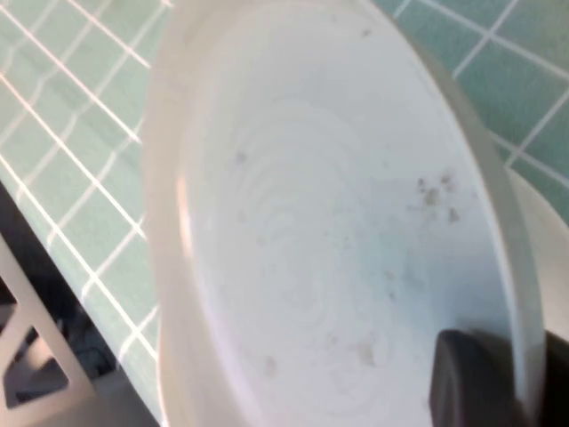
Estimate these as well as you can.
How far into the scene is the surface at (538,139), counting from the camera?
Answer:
The surface at (538,139) is at a depth of 25.1cm.
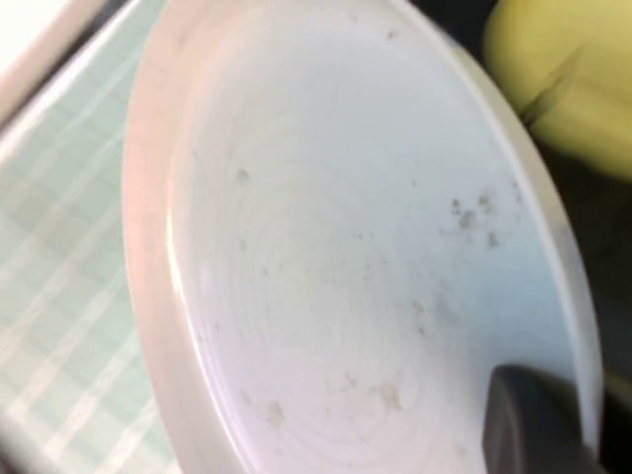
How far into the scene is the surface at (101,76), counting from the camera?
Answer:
The surface at (101,76) is at a depth of 60.8cm.
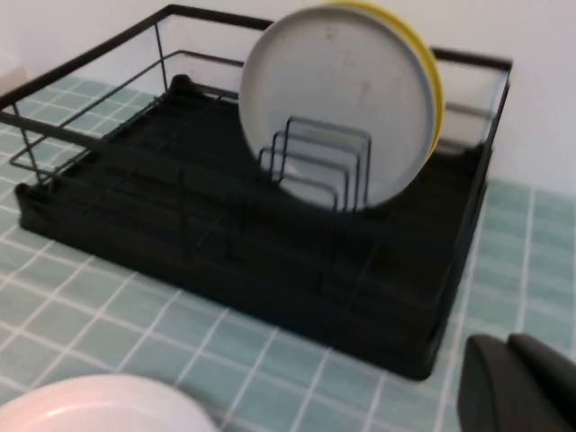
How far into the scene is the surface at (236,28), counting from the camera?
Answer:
The surface at (236,28) is at a depth of 65.5cm.
